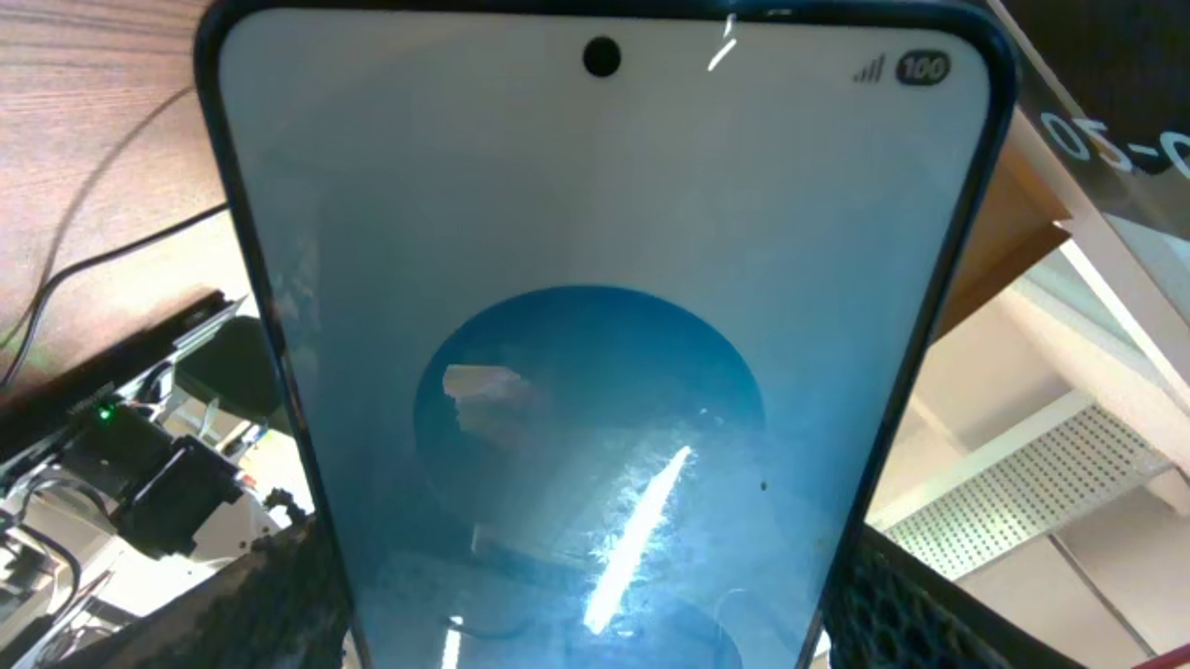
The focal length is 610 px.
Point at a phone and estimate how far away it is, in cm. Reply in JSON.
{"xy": [605, 210], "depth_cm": 6.4}
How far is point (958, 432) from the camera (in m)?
2.725
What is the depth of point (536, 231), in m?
0.065
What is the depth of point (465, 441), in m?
0.078
